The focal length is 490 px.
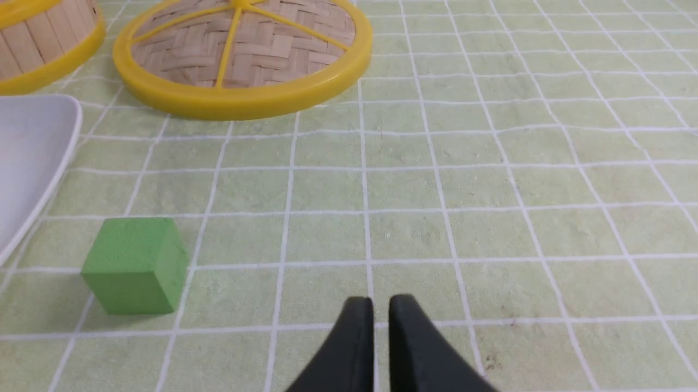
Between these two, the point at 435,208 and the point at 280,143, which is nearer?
the point at 435,208

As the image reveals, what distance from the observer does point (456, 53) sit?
44.3 centimetres

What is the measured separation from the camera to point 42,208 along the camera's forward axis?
0.278 metres

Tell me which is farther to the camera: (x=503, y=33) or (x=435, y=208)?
(x=503, y=33)

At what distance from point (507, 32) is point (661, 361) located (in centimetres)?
33.9

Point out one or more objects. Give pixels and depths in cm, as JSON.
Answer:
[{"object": "plate", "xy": [26, 147], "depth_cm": 33.6}]

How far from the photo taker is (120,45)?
0.421 meters

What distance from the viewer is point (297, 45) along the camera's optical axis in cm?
40.0

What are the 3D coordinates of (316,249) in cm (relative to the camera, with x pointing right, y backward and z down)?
(-2.4, -27.9, 2.5)

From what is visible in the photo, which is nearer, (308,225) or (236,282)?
(236,282)

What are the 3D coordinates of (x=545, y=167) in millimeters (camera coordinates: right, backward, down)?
(124, -330, -25)

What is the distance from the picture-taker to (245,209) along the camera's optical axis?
0.989ft

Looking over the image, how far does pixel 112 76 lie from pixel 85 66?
36mm

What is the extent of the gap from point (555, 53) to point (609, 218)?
0.678 feet

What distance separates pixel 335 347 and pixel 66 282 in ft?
0.753

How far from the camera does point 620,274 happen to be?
266 millimetres

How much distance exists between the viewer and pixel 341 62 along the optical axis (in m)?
0.398

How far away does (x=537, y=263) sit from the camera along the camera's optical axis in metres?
0.271
